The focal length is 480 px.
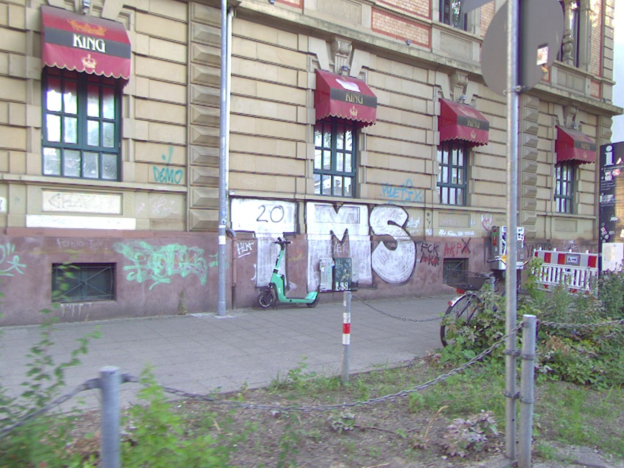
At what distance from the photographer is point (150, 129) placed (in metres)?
7.53

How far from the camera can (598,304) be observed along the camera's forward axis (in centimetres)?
670

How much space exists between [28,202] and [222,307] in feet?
10.9

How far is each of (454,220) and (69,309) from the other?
8.76m

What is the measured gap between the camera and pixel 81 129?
22.8ft

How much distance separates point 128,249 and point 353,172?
16.1 feet

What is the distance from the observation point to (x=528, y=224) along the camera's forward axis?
44.0ft

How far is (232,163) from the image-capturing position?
8367 millimetres

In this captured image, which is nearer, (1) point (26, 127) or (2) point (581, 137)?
(1) point (26, 127)

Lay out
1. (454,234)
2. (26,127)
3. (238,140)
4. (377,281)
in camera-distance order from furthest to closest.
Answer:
(454,234) > (377,281) > (238,140) > (26,127)

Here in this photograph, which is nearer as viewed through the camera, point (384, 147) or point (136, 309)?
point (136, 309)

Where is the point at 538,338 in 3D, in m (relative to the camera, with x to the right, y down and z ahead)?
(2.34, 1.05, 5.27)

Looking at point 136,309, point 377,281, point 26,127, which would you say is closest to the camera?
point 26,127

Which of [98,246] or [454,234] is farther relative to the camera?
[454,234]

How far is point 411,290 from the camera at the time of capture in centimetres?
1095

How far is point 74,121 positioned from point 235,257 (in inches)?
129

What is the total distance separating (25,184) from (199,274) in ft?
9.38

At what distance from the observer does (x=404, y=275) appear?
1083cm

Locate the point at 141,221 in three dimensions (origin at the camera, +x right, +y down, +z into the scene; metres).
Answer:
(-2.68, -0.19, 7.39)

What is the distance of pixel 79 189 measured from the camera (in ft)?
22.6

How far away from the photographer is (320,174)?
9.69 m

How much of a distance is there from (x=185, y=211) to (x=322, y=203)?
2913 millimetres

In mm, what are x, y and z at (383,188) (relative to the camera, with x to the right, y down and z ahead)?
(1493, -919, 10540)
